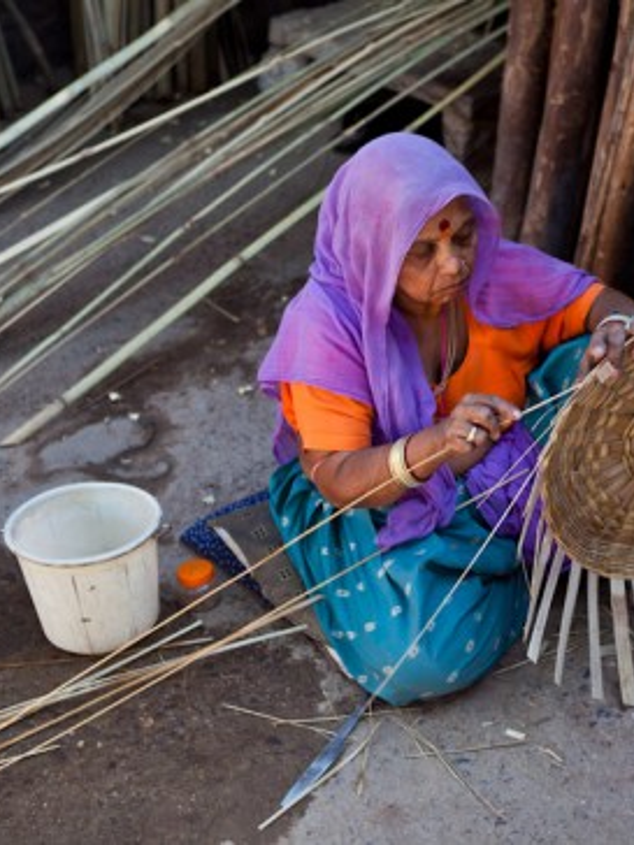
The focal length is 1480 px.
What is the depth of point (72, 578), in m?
2.488
